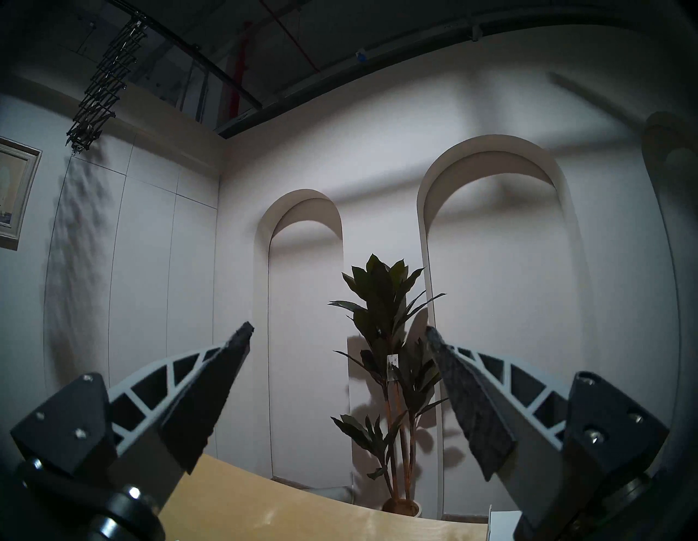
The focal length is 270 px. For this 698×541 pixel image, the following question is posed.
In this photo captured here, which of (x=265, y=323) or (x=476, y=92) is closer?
(x=476, y=92)

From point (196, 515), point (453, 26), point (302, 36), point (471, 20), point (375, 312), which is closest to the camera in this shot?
point (196, 515)

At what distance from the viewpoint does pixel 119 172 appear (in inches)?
61.41

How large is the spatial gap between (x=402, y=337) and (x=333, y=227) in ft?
3.16

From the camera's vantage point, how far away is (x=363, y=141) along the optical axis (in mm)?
1766

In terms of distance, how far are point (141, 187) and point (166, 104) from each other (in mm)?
773

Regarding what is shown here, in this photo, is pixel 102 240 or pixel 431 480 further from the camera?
pixel 102 240

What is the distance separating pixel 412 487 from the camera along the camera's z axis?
1.27 metres

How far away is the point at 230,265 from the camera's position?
2142 millimetres

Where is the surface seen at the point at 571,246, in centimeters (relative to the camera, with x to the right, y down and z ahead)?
(122.5, -12.0, 125.3)

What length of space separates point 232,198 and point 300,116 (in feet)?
3.00

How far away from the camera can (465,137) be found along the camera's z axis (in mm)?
1446

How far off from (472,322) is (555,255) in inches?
22.91

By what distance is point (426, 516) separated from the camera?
3.948ft

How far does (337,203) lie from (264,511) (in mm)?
1619

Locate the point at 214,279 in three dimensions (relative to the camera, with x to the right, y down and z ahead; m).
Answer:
(-1.078, 0.093, 2.181)

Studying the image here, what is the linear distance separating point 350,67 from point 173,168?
1588 millimetres

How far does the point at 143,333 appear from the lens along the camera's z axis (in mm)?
1602

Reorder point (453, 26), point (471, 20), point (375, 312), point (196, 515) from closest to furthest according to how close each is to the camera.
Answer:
point (196, 515) < point (375, 312) < point (471, 20) < point (453, 26)

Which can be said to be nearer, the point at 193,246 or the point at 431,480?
the point at 431,480

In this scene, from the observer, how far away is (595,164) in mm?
1097

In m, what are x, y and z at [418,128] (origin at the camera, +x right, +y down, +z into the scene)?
(0.481, -0.884, 1.592)

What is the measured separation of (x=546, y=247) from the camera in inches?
52.33
